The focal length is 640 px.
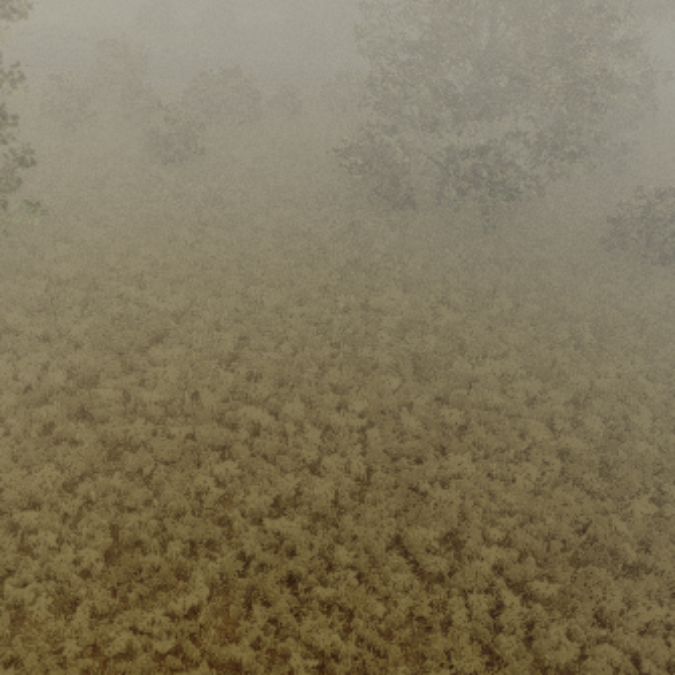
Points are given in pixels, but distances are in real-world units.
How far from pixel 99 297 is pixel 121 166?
1174 centimetres

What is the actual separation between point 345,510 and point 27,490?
279 inches

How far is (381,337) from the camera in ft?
71.4

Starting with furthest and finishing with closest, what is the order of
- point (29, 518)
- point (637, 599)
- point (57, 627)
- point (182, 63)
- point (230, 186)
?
point (182, 63)
point (230, 186)
point (637, 599)
point (29, 518)
point (57, 627)

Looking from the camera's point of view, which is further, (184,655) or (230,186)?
(230,186)

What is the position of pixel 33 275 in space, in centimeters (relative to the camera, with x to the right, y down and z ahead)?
(-1010, -213, 2073)

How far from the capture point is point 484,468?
1743cm

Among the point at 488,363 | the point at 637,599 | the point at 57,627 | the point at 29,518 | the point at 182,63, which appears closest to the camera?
the point at 57,627

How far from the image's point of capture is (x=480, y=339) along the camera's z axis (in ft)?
71.2

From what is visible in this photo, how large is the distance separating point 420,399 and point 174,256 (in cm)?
1017

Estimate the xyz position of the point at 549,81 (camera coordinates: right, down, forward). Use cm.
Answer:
(885, -1086, 2676)

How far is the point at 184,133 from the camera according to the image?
29732mm

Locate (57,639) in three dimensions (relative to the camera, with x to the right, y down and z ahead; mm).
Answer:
(-5056, 5356, 11842)

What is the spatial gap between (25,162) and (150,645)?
11844 millimetres

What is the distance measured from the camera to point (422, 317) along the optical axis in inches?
916

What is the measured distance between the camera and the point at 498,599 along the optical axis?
46.5 feet

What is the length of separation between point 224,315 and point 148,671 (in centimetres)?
1107

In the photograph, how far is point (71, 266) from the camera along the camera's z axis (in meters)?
20.7

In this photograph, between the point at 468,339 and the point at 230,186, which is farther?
the point at 230,186

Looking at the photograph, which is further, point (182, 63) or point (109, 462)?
point (182, 63)

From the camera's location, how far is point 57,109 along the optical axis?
32.2 meters
